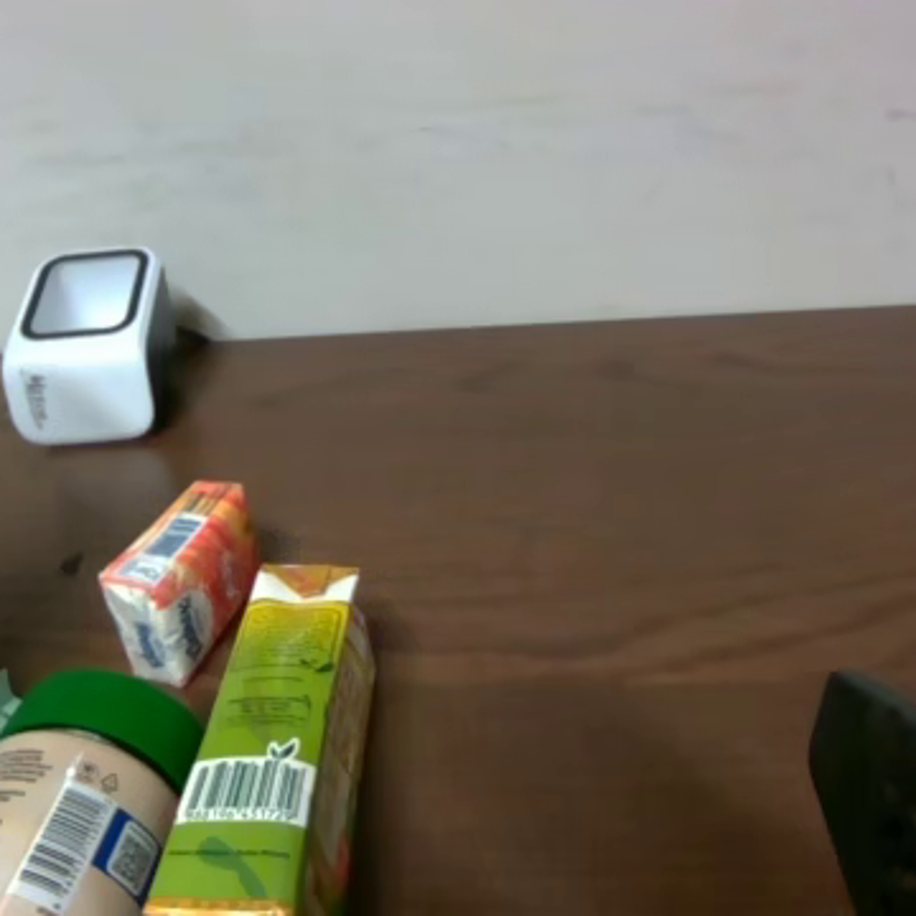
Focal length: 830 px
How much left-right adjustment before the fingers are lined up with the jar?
left 79mm
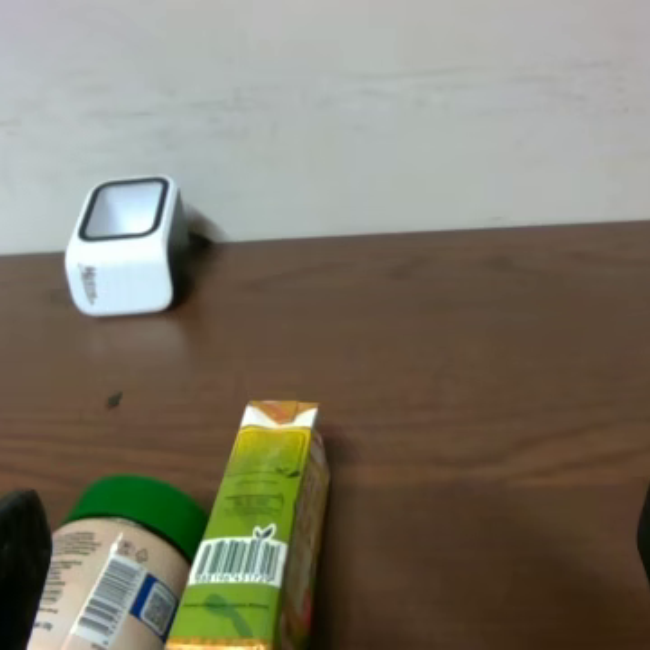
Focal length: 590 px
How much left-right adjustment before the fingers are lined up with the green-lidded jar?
left 80mm
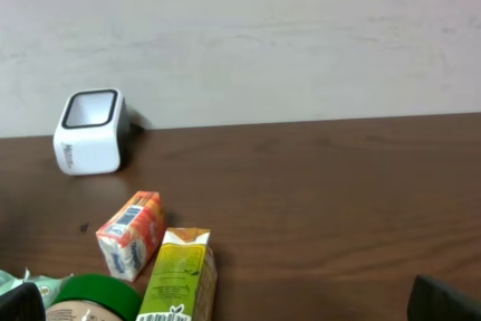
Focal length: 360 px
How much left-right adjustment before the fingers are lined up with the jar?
left 79mm
